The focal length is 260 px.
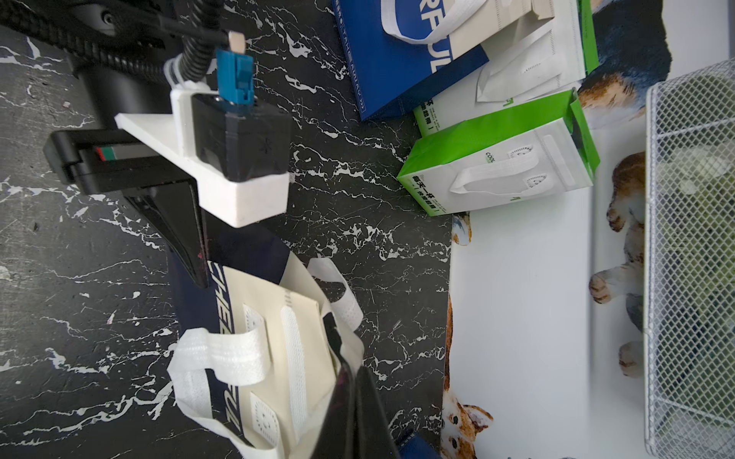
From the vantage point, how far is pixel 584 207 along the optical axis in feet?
1.411

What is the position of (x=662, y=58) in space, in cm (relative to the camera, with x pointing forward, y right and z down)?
(37.6, 44.7, -23.8)

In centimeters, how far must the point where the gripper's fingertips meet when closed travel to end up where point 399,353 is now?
45.4

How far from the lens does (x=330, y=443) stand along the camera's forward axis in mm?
63

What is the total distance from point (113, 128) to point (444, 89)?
421mm

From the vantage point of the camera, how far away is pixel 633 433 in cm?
36.4

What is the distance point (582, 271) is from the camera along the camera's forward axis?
0.425 meters

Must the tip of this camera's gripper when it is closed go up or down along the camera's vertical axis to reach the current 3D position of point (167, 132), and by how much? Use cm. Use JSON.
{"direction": "up", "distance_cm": 9.5}

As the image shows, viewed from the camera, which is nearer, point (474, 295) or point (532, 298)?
point (532, 298)

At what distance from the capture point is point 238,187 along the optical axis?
0.330 feet

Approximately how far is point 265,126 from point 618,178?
0.535m

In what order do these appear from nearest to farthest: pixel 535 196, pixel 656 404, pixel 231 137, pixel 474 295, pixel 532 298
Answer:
pixel 231 137 < pixel 656 404 < pixel 535 196 < pixel 532 298 < pixel 474 295

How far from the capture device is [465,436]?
1.848 ft

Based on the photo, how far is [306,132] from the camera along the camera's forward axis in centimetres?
40.0

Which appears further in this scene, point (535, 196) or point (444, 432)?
point (444, 432)

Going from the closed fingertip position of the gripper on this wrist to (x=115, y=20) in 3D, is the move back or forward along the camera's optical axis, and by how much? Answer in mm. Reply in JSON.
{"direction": "forward", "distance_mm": 19}

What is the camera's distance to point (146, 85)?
0.456 feet

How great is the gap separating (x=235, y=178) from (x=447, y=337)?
2.001 feet

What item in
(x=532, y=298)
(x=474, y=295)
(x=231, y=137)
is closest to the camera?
(x=231, y=137)

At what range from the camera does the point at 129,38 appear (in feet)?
0.413

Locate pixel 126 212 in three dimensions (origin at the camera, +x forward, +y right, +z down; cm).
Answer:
(28.5, -25.5, -2.2)

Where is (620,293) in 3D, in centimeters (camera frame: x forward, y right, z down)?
(38.6, 39.8, 8.5)

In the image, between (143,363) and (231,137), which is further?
(143,363)

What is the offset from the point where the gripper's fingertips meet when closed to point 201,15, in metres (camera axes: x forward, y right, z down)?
(-0.008, -0.053, -0.120)

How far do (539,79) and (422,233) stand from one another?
0.975 ft

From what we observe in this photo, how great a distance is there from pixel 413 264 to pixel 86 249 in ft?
1.565

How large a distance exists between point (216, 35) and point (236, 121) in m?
0.030
